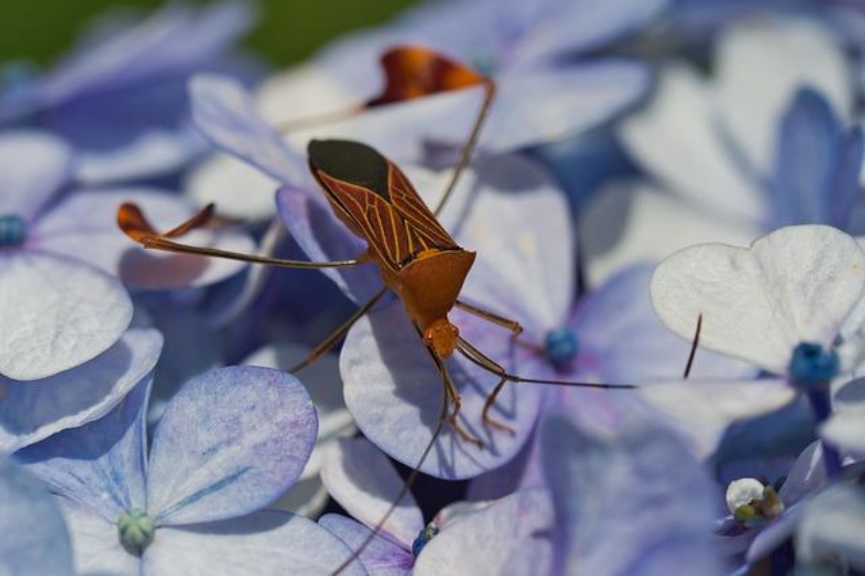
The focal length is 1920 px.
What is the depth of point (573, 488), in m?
0.117
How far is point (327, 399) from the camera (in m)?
0.141
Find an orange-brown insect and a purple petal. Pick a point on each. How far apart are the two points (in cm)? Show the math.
Orange-brown insect: pixel (389, 234), depth ~ 14.2 cm
Purple petal: pixel (126, 256), depth ~ 14.9 cm
Offset in the image plane ~ 2.1 cm
Depth offset = 14.9 - 14.2 = 0.7 cm
Straight-line distance = sqrt(offset in the image plane**2 + depth offset**2) = sqrt(2.1**2 + 0.7**2) = 2.2 cm
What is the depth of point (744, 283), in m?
0.127
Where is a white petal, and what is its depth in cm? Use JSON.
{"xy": [646, 229], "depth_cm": 16.4}
